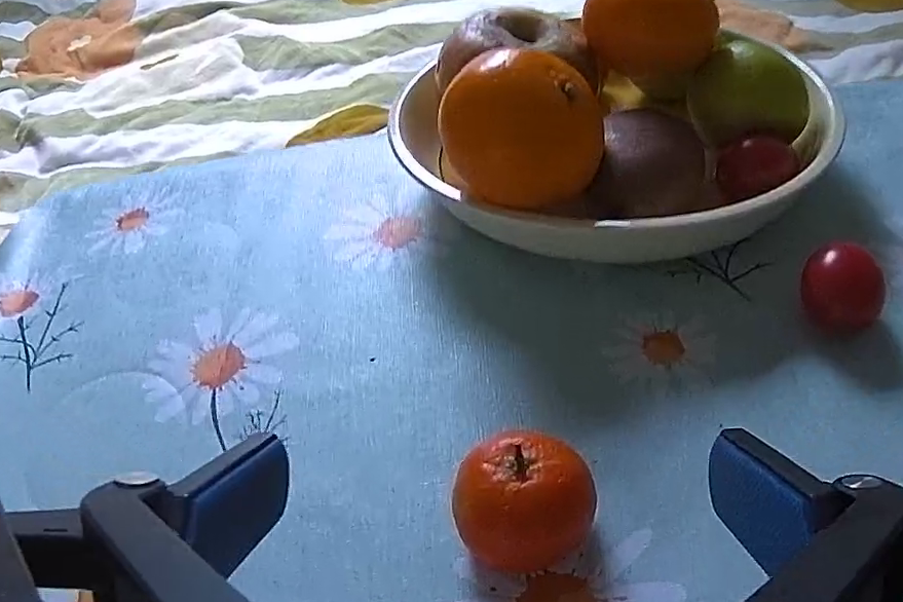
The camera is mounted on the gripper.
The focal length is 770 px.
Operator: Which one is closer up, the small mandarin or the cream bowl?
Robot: the small mandarin
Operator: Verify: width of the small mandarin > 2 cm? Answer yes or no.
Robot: yes
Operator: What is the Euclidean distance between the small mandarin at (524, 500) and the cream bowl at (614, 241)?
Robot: 10.7 cm
